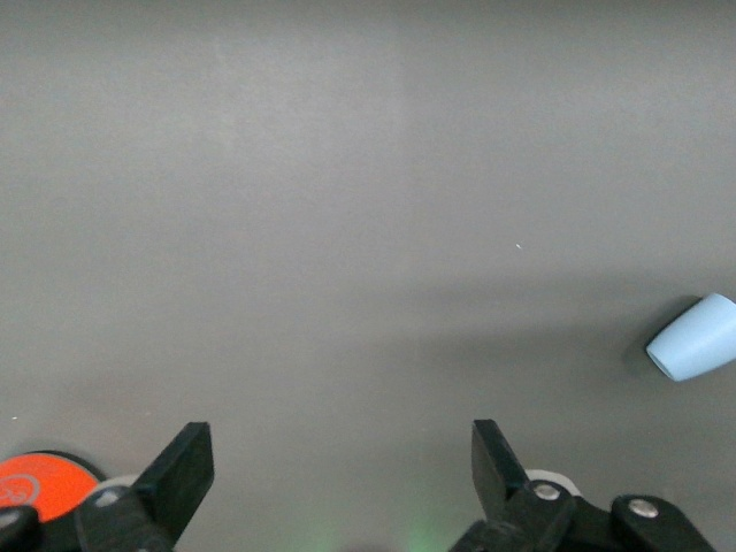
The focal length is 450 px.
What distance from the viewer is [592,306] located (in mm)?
582

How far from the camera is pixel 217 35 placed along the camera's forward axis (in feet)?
1.663

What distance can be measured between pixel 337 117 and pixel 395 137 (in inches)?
2.84

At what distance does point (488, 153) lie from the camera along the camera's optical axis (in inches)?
21.21

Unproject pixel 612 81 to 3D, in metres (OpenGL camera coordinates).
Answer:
(0.285, 0.236, -0.522)

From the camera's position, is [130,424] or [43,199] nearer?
[43,199]

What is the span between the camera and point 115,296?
0.569m

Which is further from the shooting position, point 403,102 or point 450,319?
point 450,319

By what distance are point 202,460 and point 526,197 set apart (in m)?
0.502

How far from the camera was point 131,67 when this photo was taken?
1.683 feet

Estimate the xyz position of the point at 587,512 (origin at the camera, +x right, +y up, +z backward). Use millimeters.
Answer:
(51, -55, -105)

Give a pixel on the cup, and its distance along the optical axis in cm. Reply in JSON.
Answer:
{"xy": [694, 338], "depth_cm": 53.4}

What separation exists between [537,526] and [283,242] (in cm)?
49.7

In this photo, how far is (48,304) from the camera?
56.9 cm

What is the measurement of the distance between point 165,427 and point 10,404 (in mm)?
206

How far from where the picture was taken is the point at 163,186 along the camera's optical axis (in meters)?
0.542

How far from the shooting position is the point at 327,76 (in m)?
0.518
